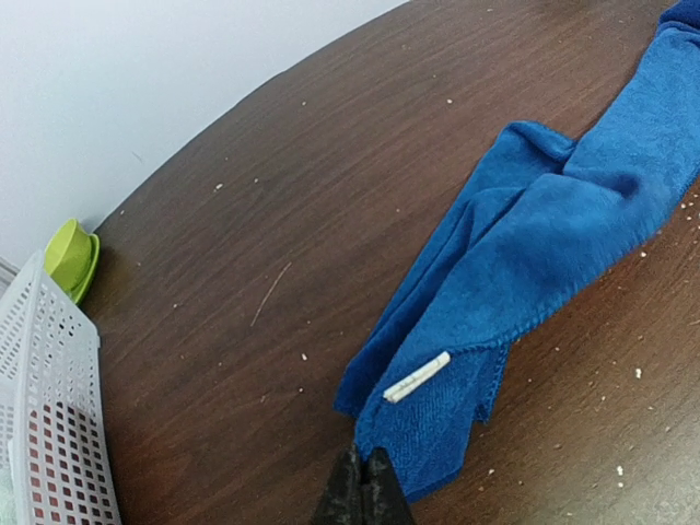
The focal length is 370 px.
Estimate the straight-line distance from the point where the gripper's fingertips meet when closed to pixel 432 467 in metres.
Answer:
0.079

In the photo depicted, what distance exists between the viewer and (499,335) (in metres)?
0.178

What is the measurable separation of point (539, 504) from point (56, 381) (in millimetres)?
342

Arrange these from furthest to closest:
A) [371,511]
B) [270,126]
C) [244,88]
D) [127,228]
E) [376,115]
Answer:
1. [244,88]
2. [127,228]
3. [270,126]
4. [376,115]
5. [371,511]

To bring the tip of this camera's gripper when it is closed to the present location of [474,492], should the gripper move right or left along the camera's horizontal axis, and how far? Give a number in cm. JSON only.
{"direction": "right", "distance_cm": 5.6}

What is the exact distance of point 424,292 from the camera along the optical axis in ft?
0.694

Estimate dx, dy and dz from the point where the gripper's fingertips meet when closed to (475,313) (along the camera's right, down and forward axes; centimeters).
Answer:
(5.9, -3.2, 9.0)

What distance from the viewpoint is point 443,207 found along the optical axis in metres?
0.247

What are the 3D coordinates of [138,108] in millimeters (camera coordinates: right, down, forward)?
(-310, -231, 417)

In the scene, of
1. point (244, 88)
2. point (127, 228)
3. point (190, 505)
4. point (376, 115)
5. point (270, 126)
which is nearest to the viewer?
point (190, 505)

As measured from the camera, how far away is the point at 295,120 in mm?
383

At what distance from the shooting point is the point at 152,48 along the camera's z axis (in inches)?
14.76

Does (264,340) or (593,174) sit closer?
(593,174)

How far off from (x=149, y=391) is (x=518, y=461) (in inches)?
10.97

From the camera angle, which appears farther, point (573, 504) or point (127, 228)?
point (127, 228)

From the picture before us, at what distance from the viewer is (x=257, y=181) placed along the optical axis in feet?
1.142

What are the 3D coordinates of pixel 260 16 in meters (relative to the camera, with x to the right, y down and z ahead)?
(-0.137, -0.358, 0.416)

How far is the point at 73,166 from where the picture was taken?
41.2 cm

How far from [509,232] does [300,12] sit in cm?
45.9

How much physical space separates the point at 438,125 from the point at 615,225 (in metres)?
0.172

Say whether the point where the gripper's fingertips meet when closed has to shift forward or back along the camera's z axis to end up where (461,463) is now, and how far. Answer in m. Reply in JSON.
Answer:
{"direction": "forward", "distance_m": 0.067}

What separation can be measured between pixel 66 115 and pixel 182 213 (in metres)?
0.255

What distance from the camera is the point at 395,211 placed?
26.1cm

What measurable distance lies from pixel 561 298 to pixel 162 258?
0.361 m

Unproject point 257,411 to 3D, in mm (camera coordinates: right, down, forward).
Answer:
(-66, 89, 220)

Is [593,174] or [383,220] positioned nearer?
[593,174]

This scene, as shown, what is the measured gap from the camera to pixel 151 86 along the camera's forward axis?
407 mm
